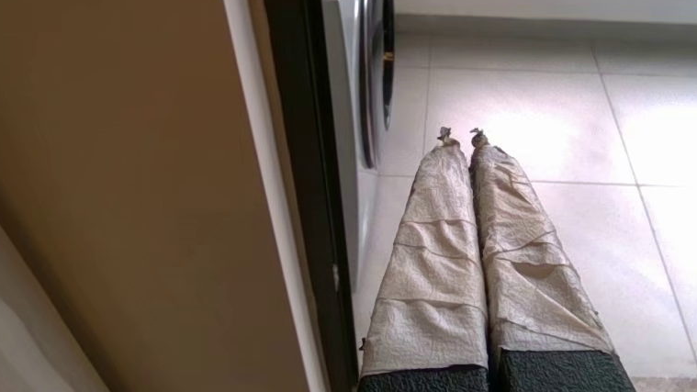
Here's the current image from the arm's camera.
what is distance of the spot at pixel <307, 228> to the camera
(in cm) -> 75.1 centimetres
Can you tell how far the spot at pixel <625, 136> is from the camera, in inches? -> 69.0 inches
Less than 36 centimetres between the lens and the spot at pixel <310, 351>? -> No
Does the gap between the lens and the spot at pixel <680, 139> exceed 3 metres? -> No
